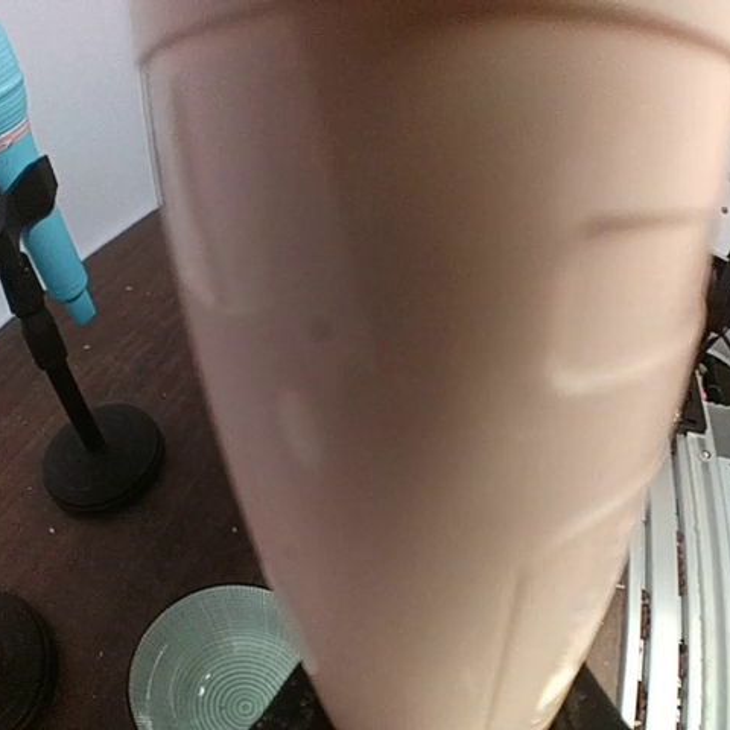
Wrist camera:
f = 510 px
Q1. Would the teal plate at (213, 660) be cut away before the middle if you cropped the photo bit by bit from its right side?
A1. No

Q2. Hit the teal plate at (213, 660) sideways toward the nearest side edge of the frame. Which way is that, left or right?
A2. Left

